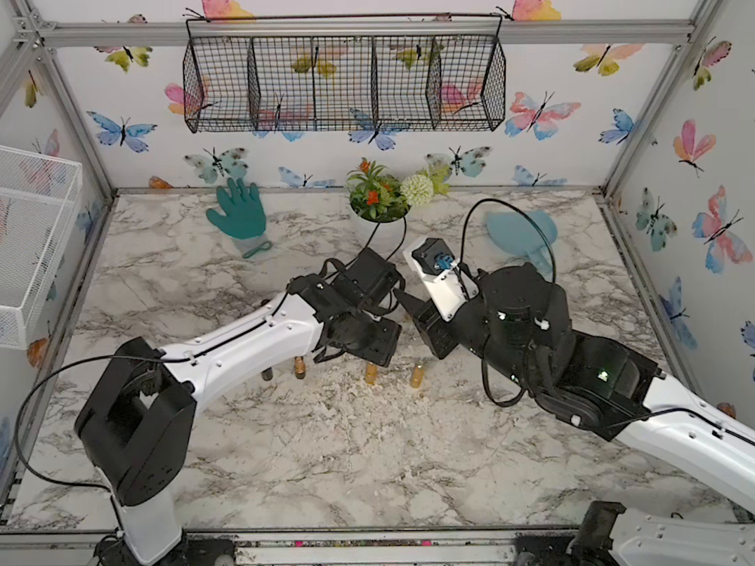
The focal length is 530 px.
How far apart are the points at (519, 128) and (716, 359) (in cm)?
59.1
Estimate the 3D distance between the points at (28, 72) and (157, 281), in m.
0.456
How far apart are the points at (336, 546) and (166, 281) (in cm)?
58.2
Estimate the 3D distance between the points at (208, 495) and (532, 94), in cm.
95.8
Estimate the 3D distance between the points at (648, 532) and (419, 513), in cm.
31.4
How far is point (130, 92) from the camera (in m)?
1.064
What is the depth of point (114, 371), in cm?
47.5
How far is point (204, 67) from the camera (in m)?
0.985
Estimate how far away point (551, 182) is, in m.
1.269
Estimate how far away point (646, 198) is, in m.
1.147
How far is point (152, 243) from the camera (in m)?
1.155
